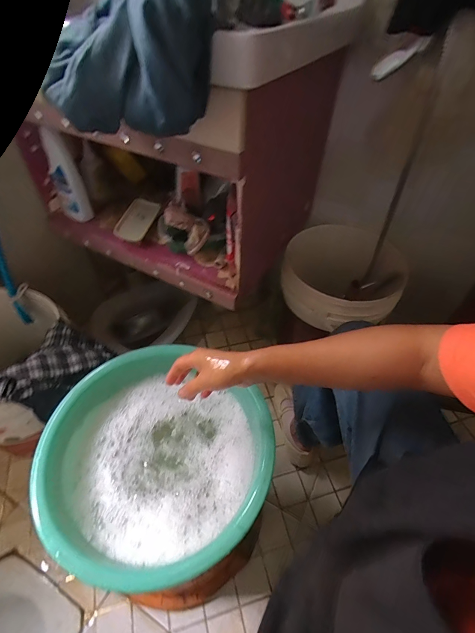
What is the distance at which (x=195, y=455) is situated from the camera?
0.551 m

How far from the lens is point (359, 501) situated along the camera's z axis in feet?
0.975

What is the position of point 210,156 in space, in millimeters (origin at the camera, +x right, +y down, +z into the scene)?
(-39, -236, 475)

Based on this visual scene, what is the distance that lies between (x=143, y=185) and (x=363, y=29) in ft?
2.061

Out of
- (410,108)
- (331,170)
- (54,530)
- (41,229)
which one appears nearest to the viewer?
(54,530)

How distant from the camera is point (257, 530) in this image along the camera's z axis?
733 mm

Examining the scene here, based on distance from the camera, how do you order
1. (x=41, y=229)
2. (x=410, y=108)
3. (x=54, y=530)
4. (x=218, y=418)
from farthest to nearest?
(x=41, y=229) → (x=410, y=108) → (x=218, y=418) → (x=54, y=530)

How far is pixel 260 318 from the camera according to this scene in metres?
1.211

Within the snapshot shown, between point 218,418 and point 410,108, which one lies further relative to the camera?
point 410,108

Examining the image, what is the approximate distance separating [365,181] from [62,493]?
0.933m

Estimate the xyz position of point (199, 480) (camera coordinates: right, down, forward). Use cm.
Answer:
(-6.1, 26.2, 51.7)

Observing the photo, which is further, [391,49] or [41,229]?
[41,229]

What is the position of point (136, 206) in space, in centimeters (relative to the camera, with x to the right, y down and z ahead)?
(-24.7, -26.9, 79.3)

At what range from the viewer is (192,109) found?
362 mm

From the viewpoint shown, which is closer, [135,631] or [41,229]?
[135,631]

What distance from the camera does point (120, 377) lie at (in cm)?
60.7

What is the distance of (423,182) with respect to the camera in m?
0.854

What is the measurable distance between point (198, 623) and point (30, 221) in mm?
1191

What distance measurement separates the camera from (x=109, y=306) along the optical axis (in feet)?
3.487

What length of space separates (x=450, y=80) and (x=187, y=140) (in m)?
0.483

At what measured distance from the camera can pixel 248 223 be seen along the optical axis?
944 millimetres

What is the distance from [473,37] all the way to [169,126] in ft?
1.676

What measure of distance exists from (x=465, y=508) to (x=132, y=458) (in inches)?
18.91
